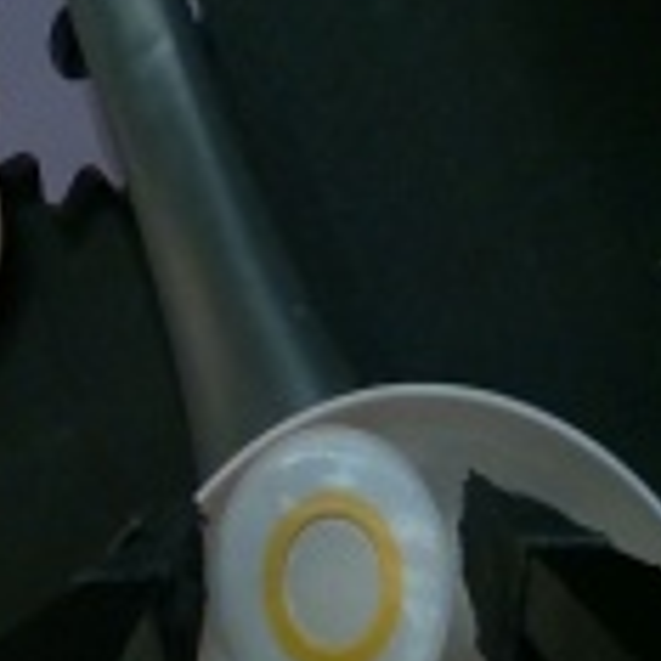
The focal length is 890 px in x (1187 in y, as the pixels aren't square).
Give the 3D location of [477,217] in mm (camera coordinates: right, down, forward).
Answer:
(30, -17, 188)

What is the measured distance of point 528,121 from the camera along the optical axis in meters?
0.190

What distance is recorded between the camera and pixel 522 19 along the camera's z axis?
19.3 centimetres

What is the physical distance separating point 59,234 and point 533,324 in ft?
0.340

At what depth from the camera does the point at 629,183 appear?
7.33 inches

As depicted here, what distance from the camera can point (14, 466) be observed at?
0.623 ft

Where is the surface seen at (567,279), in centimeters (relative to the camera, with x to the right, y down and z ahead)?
(4.8, -0.7, 18.5)

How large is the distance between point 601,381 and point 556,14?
5.9 centimetres

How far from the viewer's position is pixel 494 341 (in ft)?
0.604

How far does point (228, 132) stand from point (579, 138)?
0.237ft

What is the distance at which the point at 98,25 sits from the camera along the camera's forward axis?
0.184 meters

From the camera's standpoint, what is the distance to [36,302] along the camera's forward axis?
195mm

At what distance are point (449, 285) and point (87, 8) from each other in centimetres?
8.6

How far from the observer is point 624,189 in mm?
186

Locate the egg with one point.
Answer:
(336, 590)
